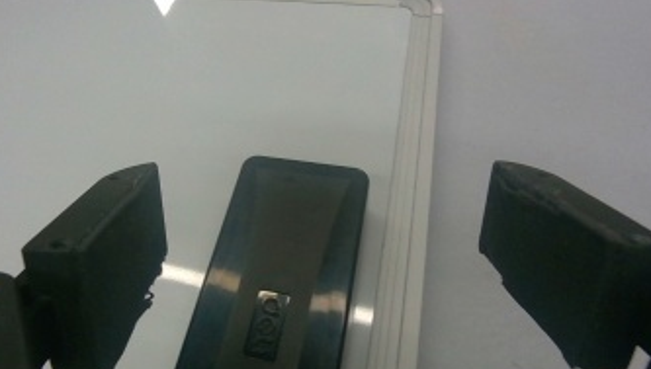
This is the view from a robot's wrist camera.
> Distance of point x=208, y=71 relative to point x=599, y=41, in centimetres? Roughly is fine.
22 centimetres
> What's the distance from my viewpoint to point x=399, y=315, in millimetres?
162 millimetres
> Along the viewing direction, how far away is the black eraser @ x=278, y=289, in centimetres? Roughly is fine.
14 centimetres
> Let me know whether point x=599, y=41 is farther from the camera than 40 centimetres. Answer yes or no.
No
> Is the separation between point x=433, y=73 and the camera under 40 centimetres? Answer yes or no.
Yes
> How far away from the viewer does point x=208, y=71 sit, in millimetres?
238 millimetres
